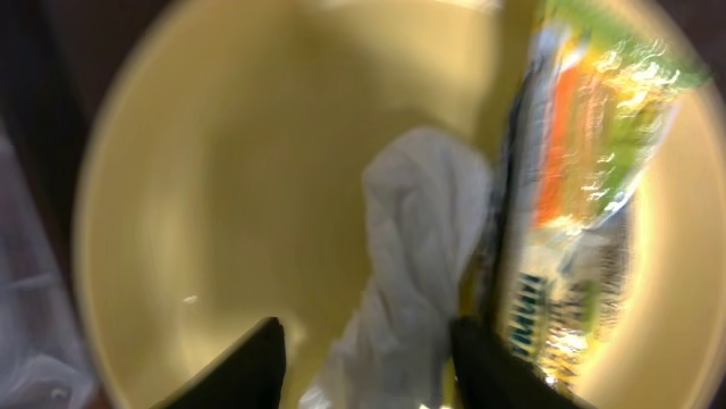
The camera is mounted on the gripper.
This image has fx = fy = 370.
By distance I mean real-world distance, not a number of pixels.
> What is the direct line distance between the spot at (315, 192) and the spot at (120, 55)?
3.0 inches.
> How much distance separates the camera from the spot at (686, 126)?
4.3 inches.
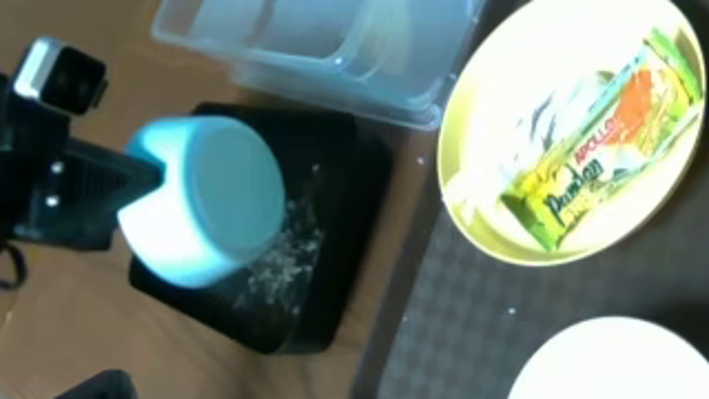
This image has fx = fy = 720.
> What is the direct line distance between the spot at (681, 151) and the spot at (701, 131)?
0.7 inches.
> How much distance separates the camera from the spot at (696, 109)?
14.0 inches.
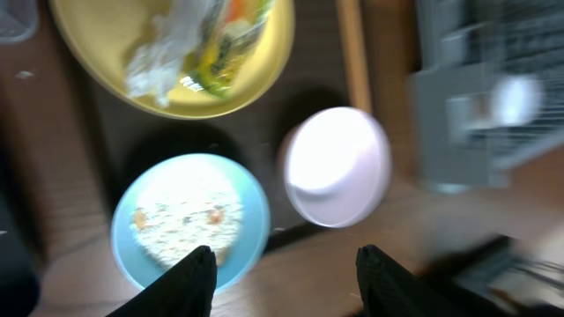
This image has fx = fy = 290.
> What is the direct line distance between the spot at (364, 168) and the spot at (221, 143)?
6.2 inches.
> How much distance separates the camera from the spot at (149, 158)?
9.8 inches.
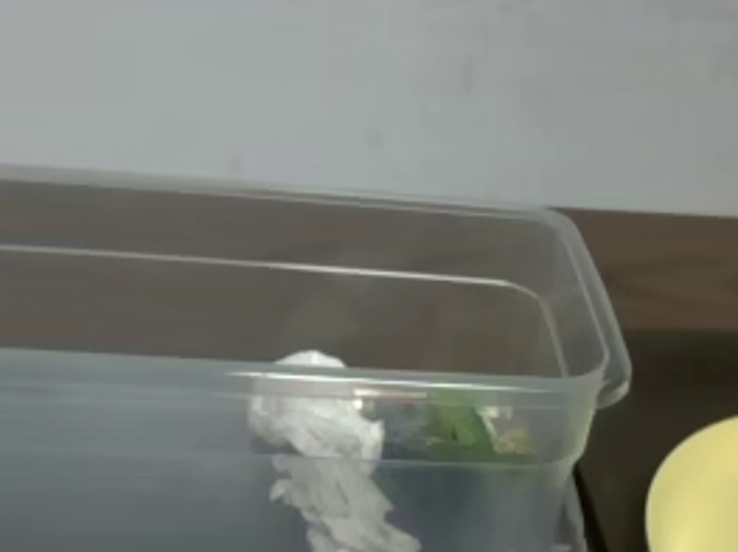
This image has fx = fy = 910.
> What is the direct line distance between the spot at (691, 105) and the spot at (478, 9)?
6.0 inches.
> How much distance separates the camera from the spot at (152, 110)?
23.0 inches.
